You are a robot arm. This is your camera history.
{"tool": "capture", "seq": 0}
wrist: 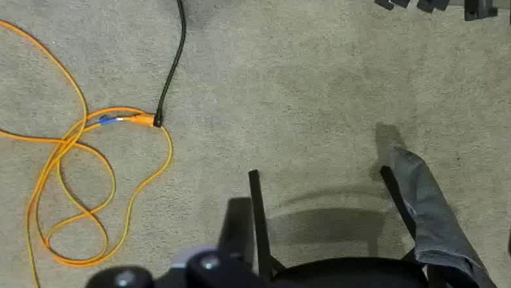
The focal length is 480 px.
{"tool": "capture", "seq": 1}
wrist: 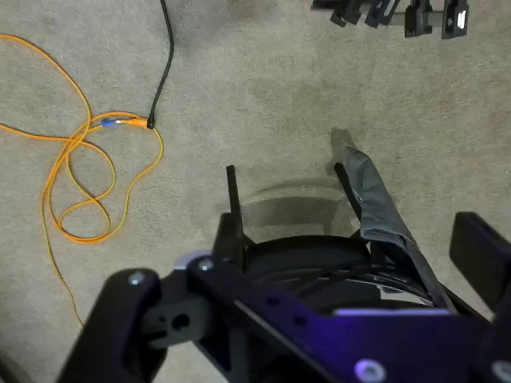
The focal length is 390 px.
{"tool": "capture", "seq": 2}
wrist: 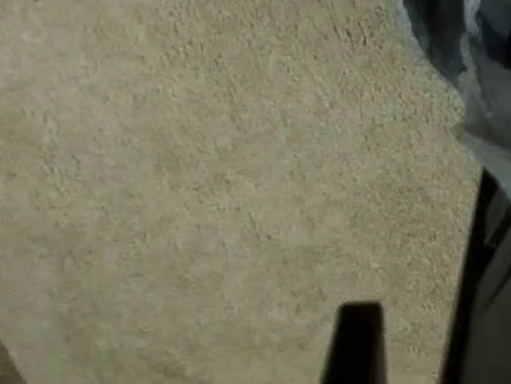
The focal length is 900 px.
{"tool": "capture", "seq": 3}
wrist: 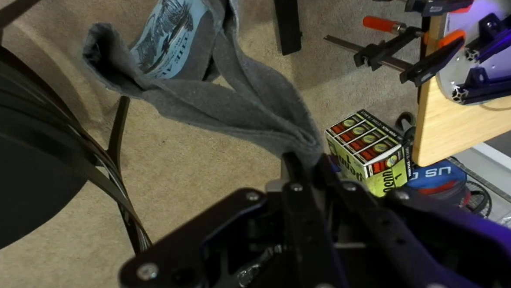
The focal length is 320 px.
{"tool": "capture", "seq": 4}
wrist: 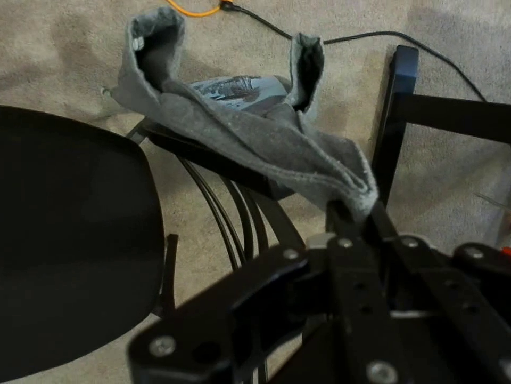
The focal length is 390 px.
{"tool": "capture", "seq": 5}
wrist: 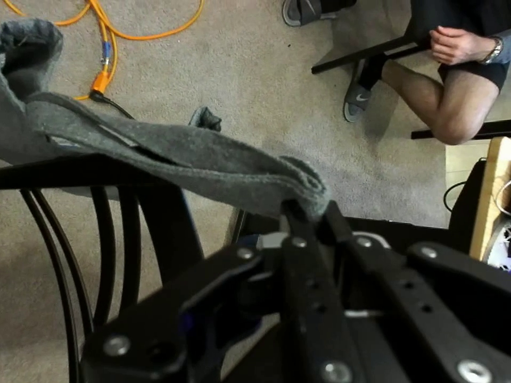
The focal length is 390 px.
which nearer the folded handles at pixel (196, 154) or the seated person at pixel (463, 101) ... the folded handles
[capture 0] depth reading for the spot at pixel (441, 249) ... 0.80 meters
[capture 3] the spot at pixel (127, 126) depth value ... 1.22 meters
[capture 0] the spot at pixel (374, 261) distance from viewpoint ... 1.03 meters
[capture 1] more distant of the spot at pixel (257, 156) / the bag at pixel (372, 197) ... the spot at pixel (257, 156)
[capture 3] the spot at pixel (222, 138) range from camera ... 1.40 meters
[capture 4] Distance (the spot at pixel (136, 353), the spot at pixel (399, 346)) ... 0.05 meters
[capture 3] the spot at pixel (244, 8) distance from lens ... 1.13 meters
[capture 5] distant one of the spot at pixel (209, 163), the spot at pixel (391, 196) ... the spot at pixel (391, 196)
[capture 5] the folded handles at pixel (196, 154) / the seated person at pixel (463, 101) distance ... 1.27 meters
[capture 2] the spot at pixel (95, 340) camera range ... 1.83 meters
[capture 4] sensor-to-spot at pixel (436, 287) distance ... 0.09 meters
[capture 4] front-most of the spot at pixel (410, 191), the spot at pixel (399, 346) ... the spot at pixel (399, 346)
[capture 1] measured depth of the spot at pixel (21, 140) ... 1.27 meters
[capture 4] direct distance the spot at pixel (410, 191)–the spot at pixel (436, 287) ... 1.39 meters
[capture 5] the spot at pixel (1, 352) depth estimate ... 0.92 meters
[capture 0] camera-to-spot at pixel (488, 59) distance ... 1.33 meters
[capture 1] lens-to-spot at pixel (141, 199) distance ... 1.40 meters
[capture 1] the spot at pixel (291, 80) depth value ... 1.28 meters
